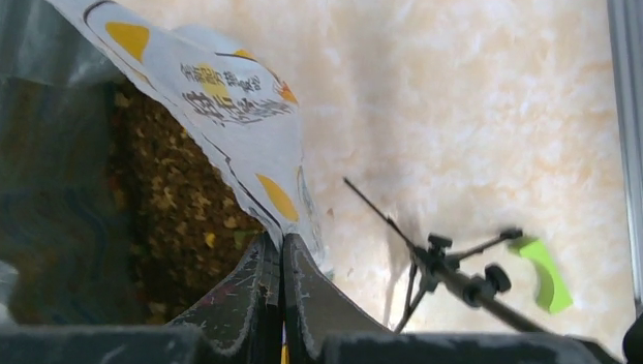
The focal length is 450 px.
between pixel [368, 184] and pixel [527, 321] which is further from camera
pixel [368, 184]
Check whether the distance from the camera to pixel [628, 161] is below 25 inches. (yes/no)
yes
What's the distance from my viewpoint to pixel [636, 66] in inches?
19.4 inches
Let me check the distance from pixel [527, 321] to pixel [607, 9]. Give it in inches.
15.6 inches
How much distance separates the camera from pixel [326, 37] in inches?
18.3 inches
